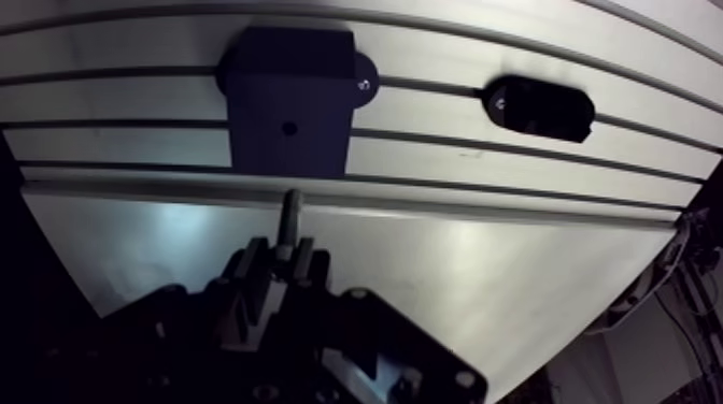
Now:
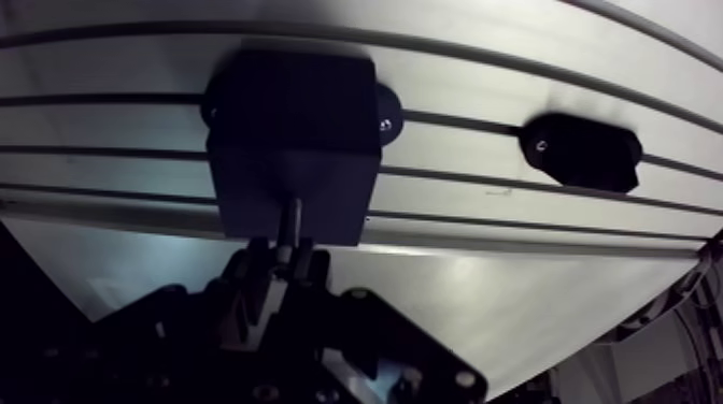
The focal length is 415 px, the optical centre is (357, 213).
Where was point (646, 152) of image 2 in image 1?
[598, 111]
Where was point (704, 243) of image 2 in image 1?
[678, 213]
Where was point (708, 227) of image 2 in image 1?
[680, 195]
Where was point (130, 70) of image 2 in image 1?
[160, 46]
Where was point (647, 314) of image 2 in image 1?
[634, 293]
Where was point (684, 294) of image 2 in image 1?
[667, 269]
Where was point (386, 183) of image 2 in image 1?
[368, 146]
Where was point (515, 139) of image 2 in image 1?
[479, 101]
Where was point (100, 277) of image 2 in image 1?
[112, 260]
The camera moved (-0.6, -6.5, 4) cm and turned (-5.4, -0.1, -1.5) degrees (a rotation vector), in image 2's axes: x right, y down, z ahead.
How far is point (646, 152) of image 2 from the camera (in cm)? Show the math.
In image 1: (598, 111)
Lens distortion: too large to triangulate
Estimated depth ≈ 26.0 cm
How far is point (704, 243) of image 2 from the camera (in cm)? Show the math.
In image 1: (678, 213)
Lens distortion: too large to triangulate
Estimated depth ≈ 37.6 cm
